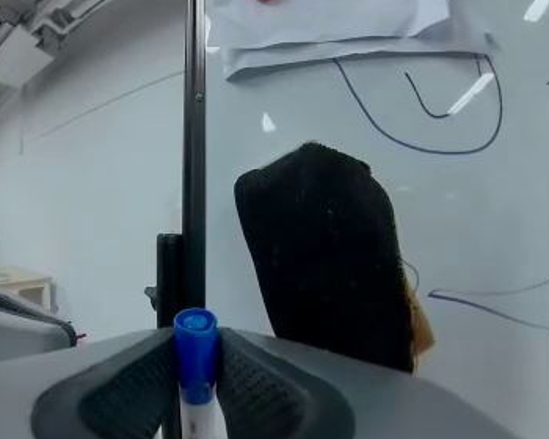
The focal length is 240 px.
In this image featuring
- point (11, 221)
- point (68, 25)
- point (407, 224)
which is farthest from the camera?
point (11, 221)

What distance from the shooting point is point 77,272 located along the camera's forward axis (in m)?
1.29

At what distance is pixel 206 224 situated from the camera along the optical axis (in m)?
0.17

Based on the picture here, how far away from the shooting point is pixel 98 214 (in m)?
1.28

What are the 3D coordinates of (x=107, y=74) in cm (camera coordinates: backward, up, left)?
(-135.1, 116.9, 122.7)

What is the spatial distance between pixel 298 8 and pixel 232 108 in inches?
4.15

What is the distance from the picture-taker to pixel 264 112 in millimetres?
167

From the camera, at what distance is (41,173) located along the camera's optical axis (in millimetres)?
1444

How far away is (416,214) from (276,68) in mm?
140

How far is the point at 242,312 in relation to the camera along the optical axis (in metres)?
0.16

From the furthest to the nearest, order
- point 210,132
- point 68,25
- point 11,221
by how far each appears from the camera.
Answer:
point 11,221
point 68,25
point 210,132

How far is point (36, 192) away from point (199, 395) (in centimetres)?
251.3

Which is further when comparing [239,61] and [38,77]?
[38,77]

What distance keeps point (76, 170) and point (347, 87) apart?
195.4 centimetres

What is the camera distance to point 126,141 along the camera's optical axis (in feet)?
4.18

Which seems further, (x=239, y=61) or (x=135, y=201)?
(x=135, y=201)

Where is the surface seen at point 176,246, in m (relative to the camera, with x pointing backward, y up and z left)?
(-0.170, -0.022, 0.074)

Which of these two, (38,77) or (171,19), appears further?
(38,77)

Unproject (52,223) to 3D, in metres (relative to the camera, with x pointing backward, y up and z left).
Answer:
(-1.372, -0.046, 1.775)

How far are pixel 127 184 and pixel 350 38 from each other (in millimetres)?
1452

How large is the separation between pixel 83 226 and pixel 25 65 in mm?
2025

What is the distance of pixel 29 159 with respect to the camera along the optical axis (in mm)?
1501

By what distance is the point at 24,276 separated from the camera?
121.9cm
